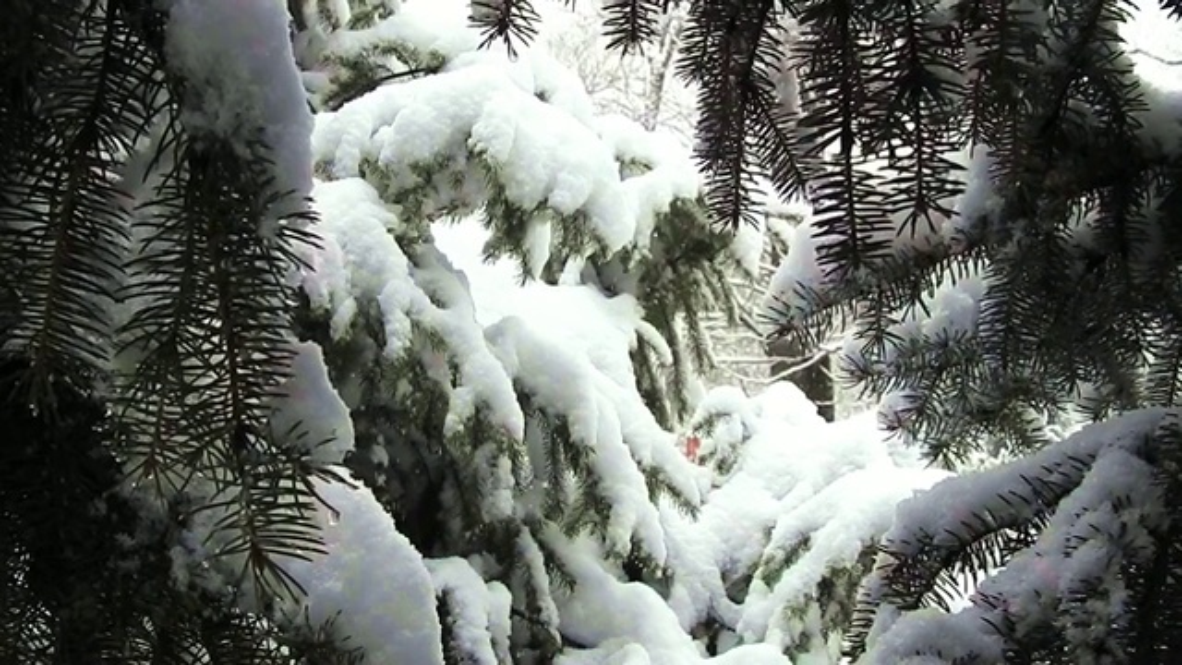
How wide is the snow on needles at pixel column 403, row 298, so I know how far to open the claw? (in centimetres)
20 centimetres

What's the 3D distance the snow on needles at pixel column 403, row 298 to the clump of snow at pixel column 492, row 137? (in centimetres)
32 centimetres

